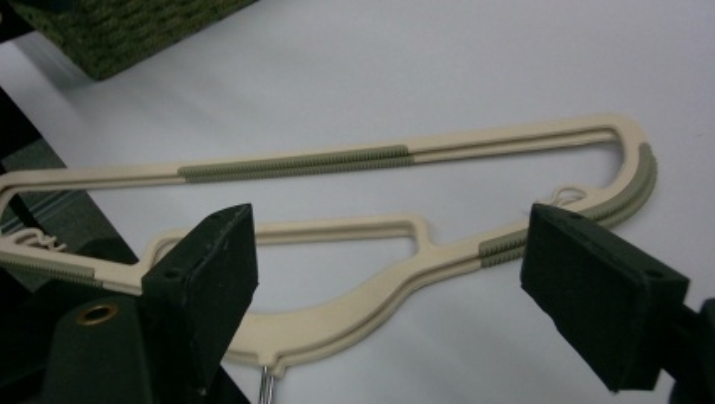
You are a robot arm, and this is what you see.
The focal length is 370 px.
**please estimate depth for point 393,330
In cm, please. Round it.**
17 cm

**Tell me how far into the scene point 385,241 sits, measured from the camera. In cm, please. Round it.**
20 cm

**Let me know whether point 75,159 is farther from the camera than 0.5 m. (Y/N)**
N

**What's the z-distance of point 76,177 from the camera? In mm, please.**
246 mm

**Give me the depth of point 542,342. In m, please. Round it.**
0.16 m

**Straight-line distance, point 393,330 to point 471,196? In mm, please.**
90 mm

